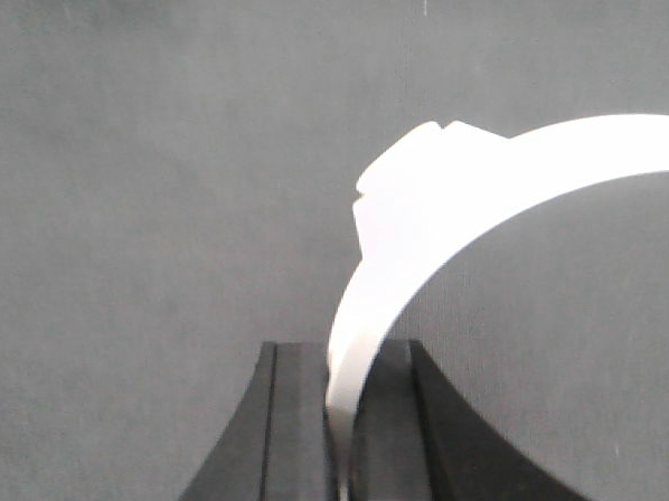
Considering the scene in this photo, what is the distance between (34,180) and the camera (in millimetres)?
522

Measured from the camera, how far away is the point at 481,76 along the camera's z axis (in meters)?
0.593

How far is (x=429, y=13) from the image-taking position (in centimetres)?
66.4

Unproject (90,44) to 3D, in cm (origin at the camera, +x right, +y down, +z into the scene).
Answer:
(-28.8, -24.4, 65.3)

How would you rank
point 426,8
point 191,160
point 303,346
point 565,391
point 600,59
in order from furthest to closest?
point 426,8 → point 600,59 → point 191,160 → point 565,391 → point 303,346

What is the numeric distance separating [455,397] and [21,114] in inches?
24.30

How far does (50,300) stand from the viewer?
1.450ft

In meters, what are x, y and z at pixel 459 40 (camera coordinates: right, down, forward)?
(0.143, -0.242, 0.631)

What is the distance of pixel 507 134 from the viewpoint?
53.9 cm

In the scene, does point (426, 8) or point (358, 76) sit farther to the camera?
point (426, 8)

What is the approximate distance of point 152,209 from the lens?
49.6 centimetres

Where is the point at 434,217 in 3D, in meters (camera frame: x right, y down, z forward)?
(0.017, -0.006, 0.096)

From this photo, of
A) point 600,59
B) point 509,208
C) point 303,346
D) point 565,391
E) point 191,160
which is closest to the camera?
point 509,208

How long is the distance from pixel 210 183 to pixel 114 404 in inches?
8.33

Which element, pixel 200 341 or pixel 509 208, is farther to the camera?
pixel 200 341

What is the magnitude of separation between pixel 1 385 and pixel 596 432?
40.7 centimetres

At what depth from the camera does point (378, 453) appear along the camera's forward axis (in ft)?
0.286

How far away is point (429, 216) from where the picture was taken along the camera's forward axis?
98mm

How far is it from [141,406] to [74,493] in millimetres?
63

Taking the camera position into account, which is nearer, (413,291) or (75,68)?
(413,291)

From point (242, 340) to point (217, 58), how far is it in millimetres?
363

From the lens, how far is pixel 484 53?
2.019 feet

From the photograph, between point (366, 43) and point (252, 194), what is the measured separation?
0.256m
